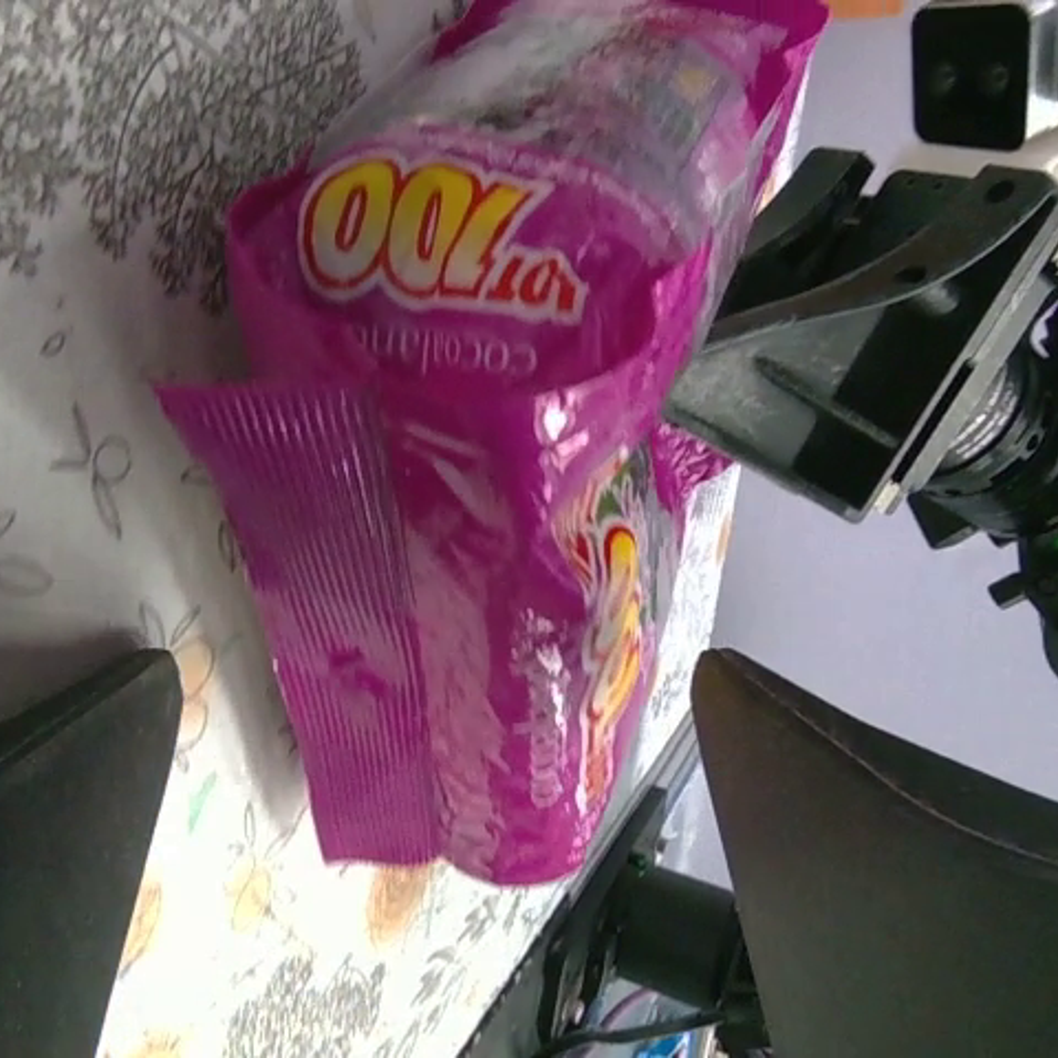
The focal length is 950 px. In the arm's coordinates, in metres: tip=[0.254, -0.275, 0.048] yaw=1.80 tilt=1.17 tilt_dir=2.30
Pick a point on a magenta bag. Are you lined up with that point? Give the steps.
Magenta bag: at (488, 252)
Going straight down, the gripper lands at: (435, 658)
Offset right in the image ≈ -0.003 m
Offset up in the image ≈ 0.063 m
Image right, in the arm's axes = (cos(yaw), sin(yaw)) = (cos(1.80), sin(1.80)) = (-0.227, 0.974)
Image up, in the arm's axes = (-sin(yaw), cos(yaw)) = (-0.974, -0.227)
Move = offset right * image right + offset up * image up = -0.003 * (-0.227, 0.974) + 0.063 * (-0.974, -0.227) = (-0.061, -0.017) m
Target = tip + move = (0.254, -0.275) + (-0.061, -0.017) = (0.193, -0.292) m
Distance to move = sqrt((-0.061)^2 + (-0.017)^2) = 0.063 m
Lined up (within 0.02 m)? 0.063 >= 0.02, so no
